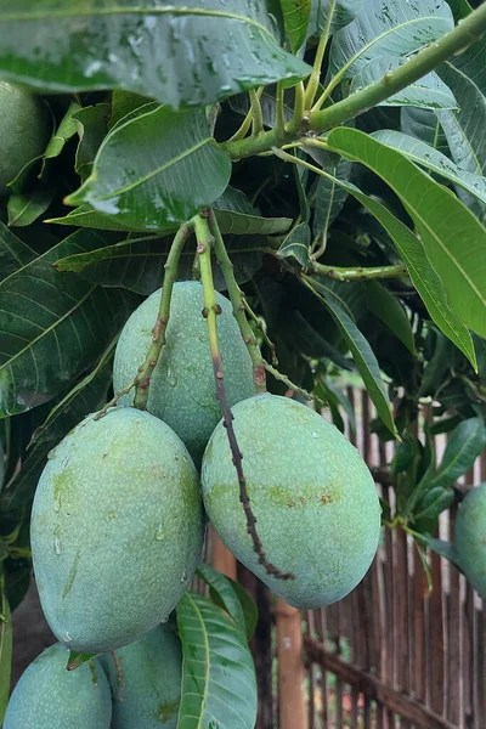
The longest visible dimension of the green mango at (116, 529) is 119 millimetres.
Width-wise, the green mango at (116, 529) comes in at 82 millimetres.
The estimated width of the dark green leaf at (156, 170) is 49 millimetres.
